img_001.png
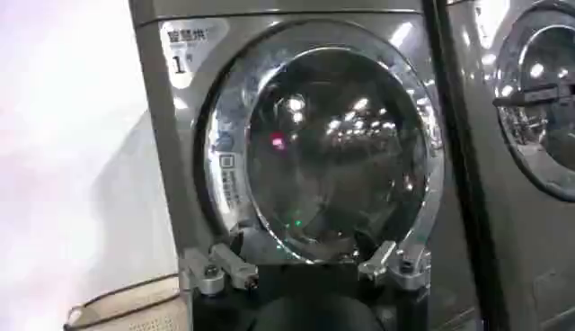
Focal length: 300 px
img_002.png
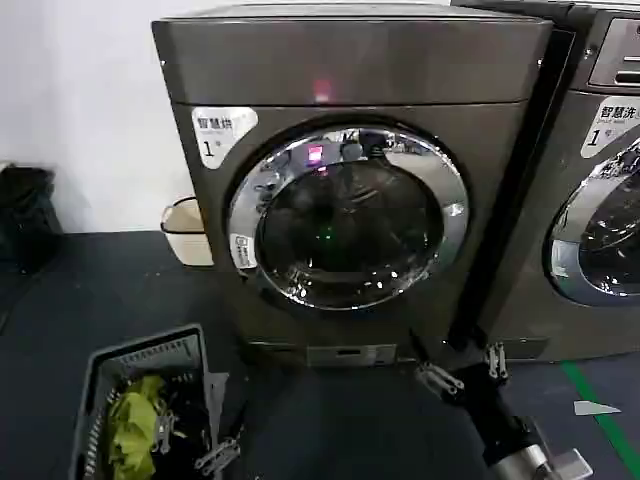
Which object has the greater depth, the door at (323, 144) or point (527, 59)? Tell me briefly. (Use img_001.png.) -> It would be point (527, 59).
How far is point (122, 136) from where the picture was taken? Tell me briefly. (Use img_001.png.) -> Somewhere near 116.2 centimetres.
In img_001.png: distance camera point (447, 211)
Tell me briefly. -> Point (447, 211) sits about 66.9 centimetres away.
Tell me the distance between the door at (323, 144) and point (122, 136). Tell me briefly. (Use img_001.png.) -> They're about 91.2 centimetres apart.
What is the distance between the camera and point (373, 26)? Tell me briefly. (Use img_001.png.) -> It's about 65.6 centimetres away.
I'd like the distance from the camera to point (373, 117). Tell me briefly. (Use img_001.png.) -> 64.4 centimetres from the camera.
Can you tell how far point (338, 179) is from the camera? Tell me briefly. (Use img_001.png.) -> Point (338, 179) sits about 61.8 centimetres away.
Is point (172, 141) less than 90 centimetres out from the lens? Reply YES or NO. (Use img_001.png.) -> YES
